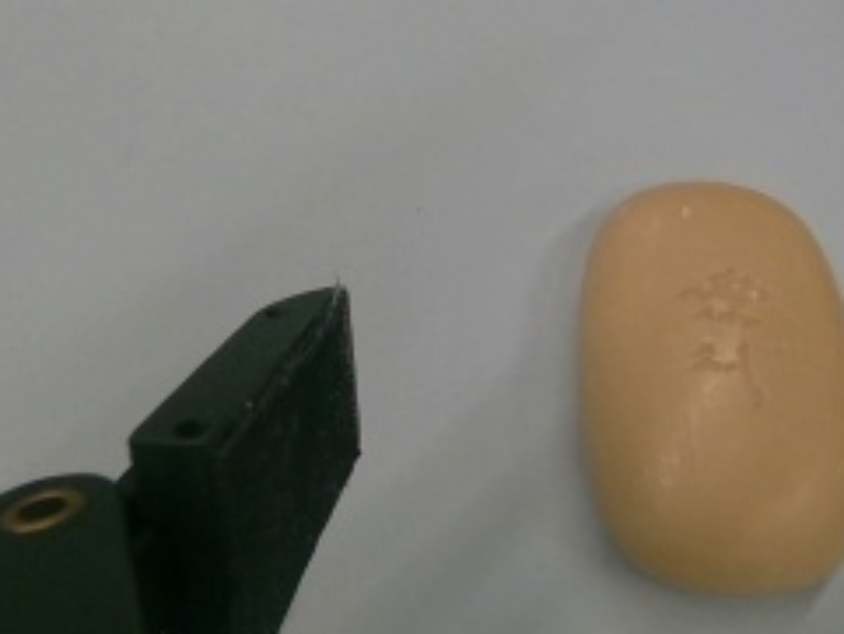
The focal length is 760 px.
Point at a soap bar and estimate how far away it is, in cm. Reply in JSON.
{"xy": [723, 401], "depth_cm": 14.6}
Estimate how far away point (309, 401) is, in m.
0.083
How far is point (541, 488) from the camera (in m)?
0.161
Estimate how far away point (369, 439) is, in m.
0.166
